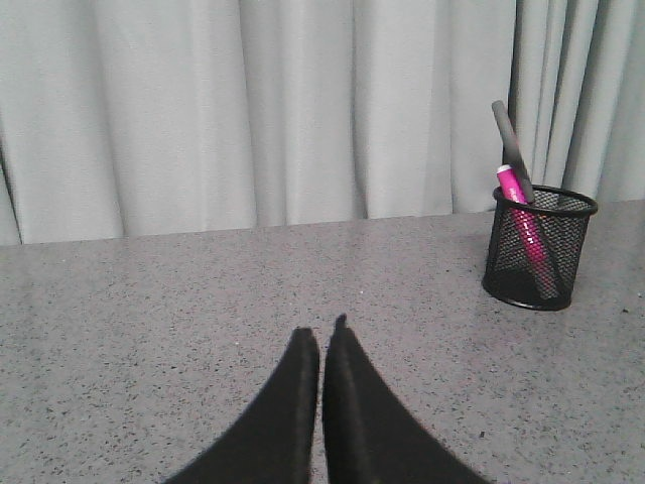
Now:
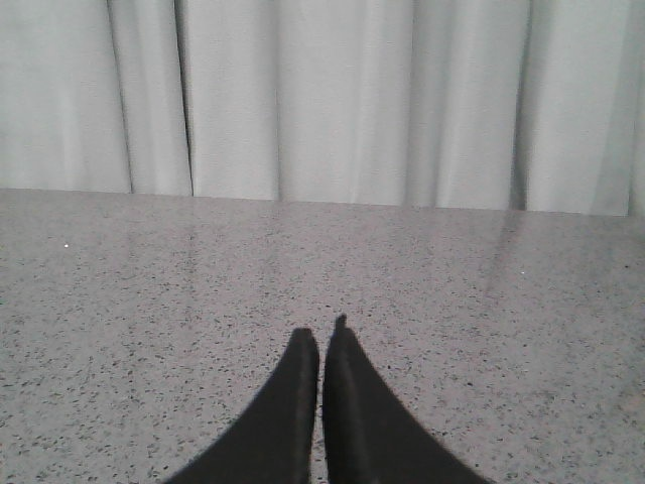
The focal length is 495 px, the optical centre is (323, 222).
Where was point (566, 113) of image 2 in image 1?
[393, 127]
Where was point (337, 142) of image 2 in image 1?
[179, 170]
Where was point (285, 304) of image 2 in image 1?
[129, 373]
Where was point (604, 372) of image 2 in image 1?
[427, 391]
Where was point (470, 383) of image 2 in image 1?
hidden
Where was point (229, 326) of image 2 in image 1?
[65, 415]
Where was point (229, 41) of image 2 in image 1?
[40, 75]
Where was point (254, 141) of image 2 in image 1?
[85, 178]
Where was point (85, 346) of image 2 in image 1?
out of view
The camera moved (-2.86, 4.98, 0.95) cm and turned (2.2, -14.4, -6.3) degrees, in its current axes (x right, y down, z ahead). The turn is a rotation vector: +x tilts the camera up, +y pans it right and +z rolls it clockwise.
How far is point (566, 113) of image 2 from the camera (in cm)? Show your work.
Match in image 1: (393, 127)
Lens distortion: small
Without the rotation = (393, 127) rotated by (-2.2, 14.4, 6.3) degrees = (536, 156)
Parallax in y = 156 - 113 = 43 px
Pixels from centre = 156 - 222 = -66 px
Depth = (focal length * move down - pixels from centre * move ahead) / parallax = (495 * 4.98 - (-66) * 0.95) / 43 = (2465.1 - (-62.7)) / 43 = 2527.8 / 43 = 58.8 cm
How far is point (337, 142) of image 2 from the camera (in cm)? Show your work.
Match in image 1: (179, 170)
Lens distortion: small
Without the rotation = (179, 170) rotated by (-2.2, 14.4, 6.3) degrees = (313, 183)
Parallax in y = 183 - 142 = 41 px
Pixels from centre = 183 - 222 = -39 px
Depth = (focal length * move down - pixels from centre * move ahead) / parallax = (495 * 4.98 - (-39) * 0.95) / 41 = (2465.1 - (-37.05)) / 41 = 2502.15 / 41 = 61.0 cm
